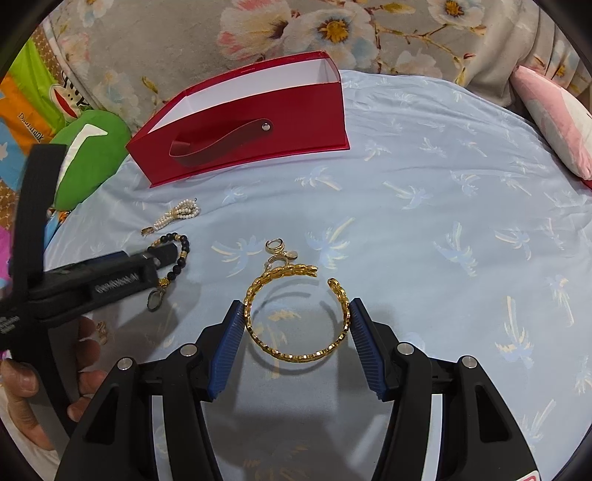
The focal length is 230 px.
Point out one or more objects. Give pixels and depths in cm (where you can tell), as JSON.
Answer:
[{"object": "red box", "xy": [244, 118], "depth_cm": 23.7}, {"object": "gold cuff bracelet", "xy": [298, 318]}, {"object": "black bracelet", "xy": [181, 260]}]

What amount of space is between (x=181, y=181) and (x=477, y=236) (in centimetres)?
36.7

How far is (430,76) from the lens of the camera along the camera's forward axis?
14.86 inches

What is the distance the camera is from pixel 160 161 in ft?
0.93

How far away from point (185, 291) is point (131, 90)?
62.4 cm

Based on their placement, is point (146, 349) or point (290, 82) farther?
point (290, 82)

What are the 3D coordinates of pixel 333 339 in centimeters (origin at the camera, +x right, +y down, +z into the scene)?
(2.2, 5.5, 13.2)

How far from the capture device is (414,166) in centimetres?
22.8

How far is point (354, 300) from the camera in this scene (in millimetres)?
112

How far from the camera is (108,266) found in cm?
9.3

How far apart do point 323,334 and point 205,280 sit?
10.4 centimetres

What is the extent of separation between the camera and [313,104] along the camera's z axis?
221mm

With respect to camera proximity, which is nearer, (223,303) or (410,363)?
(410,363)

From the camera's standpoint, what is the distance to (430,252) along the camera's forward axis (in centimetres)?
15.6

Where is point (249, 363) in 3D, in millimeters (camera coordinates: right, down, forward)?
(-30, 72, 130)

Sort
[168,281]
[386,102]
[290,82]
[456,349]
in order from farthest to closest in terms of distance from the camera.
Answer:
[290,82] > [386,102] > [168,281] > [456,349]

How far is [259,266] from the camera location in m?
0.18

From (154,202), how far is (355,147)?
0.940 feet
